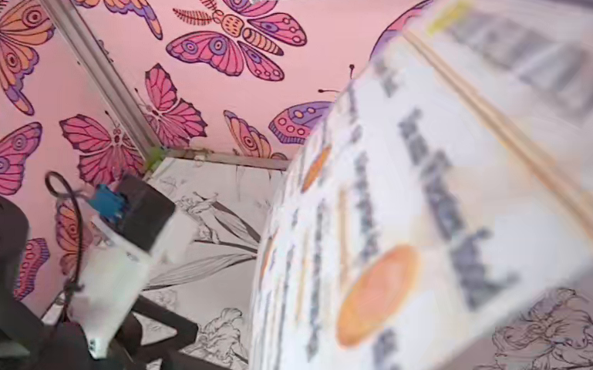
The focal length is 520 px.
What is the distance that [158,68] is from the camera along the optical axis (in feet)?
2.669

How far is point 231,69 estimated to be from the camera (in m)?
0.736

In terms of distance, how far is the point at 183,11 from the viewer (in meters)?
0.701

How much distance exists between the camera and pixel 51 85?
0.808m

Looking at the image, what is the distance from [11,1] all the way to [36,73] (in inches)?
4.05

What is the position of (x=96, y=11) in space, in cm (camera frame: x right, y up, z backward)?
(-31.5, 25.1, -78.7)

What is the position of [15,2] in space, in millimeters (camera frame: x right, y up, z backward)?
(-424, 255, -749)

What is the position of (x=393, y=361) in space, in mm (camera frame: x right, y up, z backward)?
(12, -22, -69)

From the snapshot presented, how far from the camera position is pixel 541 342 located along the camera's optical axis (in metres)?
0.487

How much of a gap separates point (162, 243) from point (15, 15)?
635 millimetres

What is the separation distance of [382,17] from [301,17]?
0.099 metres

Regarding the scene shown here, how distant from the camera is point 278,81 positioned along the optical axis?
2.327ft

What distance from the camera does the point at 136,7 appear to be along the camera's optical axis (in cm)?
73.7

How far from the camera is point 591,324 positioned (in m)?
0.485

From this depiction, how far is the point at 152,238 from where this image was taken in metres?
0.287
